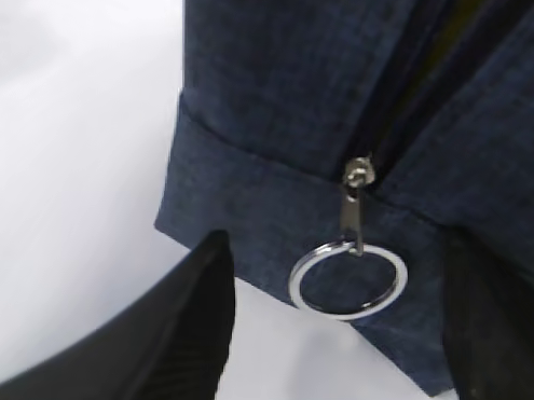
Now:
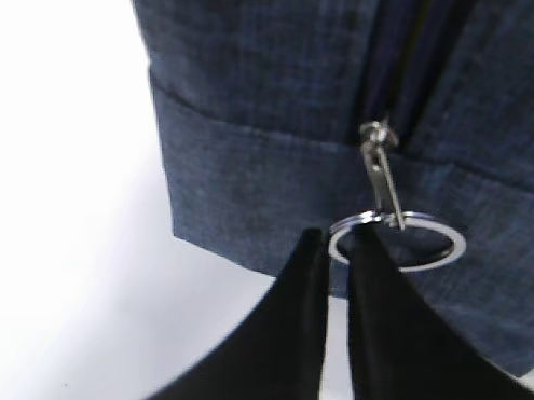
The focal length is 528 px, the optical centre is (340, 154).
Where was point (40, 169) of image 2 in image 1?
[38, 161]
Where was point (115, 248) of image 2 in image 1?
[101, 241]
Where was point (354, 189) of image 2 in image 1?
[327, 217]
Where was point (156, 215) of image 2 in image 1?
[143, 216]
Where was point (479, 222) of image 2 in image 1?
[419, 251]
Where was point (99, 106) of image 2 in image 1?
[101, 110]
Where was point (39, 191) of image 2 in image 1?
[34, 180]
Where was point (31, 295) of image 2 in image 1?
[17, 275]
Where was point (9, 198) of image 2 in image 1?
[4, 183]
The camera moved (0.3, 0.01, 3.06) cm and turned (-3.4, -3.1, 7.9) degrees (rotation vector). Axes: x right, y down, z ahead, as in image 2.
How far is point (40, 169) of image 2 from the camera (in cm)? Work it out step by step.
In image 1: (38, 161)
Lens distortion: small
Without the rotation = (38, 161) rotated by (3.4, 3.1, -7.9) degrees = (77, 168)
Parallax in x = 77 − 40 = 37 px
Pixels from centre = 77 − 340 = -263 px
Depth = (focal length × move right − pixels from centre × move ahead) / parallax = (528 × 0.3 − (-263) × 3.06) / 37 = (158.4 − (-804.78)) / 37 = 963.18 / 37 = 26.0 cm
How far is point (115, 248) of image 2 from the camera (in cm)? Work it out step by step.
In image 1: (101, 241)
Lens distortion: small
Without the rotation = (101, 241) rotated by (3.4, 3.1, -7.9) degrees = (148, 237)
Parallax in x = 148 − 115 = 33 px
Pixels from centre = 148 − 340 = -192 px
Depth = (focal length × move right − pixels from centre × move ahead) / parallax = (528 × 0.3 − (-192) × 3.06) / 33 = (158.4 − (-587.52)) / 33 = 745.92 / 33 = 22.6 cm
